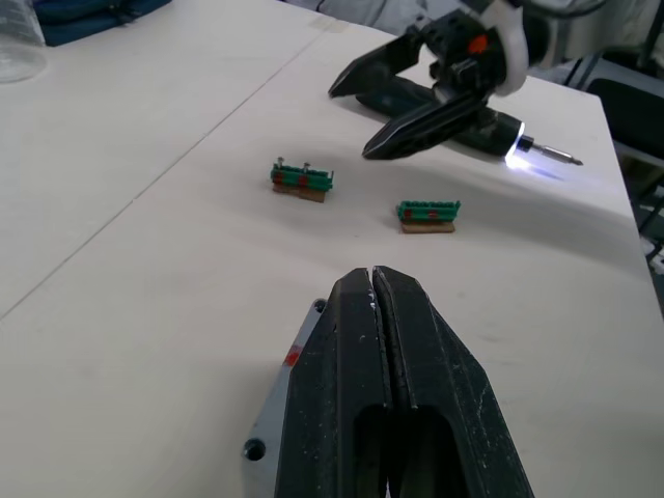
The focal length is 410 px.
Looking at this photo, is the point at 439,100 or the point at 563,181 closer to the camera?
the point at 439,100

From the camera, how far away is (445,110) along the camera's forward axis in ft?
0.901

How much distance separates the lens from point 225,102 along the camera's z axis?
0.396 m

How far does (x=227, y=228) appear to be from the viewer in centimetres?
28.0

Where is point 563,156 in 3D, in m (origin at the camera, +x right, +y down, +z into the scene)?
(0.239, -0.095, 0.416)

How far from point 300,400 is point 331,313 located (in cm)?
1.8

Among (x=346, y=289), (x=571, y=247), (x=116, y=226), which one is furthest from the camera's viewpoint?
(x=571, y=247)

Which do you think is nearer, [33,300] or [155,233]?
[33,300]

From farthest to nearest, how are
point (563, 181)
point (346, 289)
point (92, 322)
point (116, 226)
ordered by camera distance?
1. point (563, 181)
2. point (116, 226)
3. point (92, 322)
4. point (346, 289)

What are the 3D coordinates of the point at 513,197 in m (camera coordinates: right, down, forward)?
(0.160, -0.045, 0.358)

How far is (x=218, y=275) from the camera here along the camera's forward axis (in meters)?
0.250

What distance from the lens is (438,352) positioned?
65 mm

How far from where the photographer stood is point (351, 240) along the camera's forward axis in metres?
0.291

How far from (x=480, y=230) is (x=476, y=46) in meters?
0.132

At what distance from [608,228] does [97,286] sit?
394 millimetres

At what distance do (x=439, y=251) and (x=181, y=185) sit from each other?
197 mm

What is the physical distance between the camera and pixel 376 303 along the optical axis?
0.247 ft

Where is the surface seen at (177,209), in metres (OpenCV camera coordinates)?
(-0.108, -0.028, 0.286)

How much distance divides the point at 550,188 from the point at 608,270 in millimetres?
102

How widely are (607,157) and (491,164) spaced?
15.5 centimetres

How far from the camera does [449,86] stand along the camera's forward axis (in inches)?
10.95

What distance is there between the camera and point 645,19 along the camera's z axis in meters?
0.268

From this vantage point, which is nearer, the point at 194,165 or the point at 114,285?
the point at 114,285
